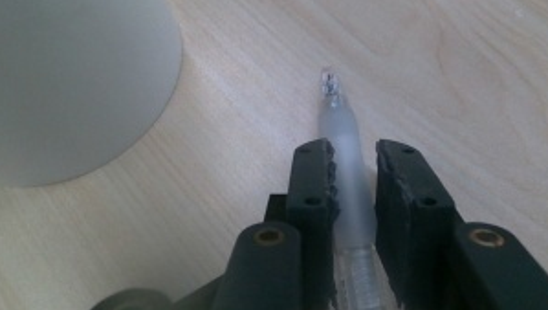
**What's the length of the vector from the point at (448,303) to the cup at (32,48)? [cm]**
9.2 centimeters

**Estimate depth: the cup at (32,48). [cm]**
8.2 centimeters

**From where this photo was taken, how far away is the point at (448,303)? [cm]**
7.0 centimeters

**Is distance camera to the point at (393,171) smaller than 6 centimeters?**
No

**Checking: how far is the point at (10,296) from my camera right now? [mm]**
114 millimeters

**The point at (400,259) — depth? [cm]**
7.5 centimeters

